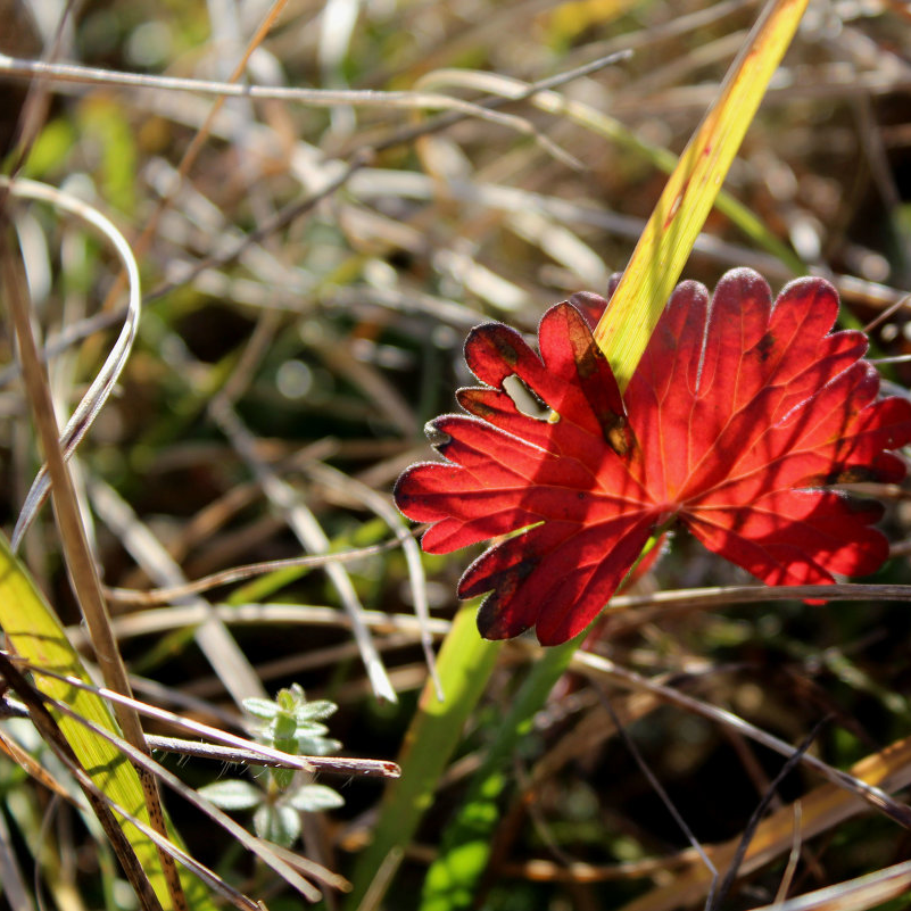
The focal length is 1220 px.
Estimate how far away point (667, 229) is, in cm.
9.1
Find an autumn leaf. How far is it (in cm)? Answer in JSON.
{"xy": [661, 450], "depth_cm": 9.2}
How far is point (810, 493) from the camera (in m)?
0.093
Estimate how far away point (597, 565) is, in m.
0.092
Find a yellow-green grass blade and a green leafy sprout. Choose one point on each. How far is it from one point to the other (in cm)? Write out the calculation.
Yellow-green grass blade: at (428, 748), depth ~ 10.8 cm
Green leafy sprout: at (282, 783), depth ~ 10.2 cm
Difference in the image plane ~ 1.1 cm
Depth difference = 10.8 - 10.2 = 0.6 cm
Distance = sqrt(difference in the image plane**2 + depth difference**2) = sqrt(1.1**2 + 0.6**2) = 1.3 cm
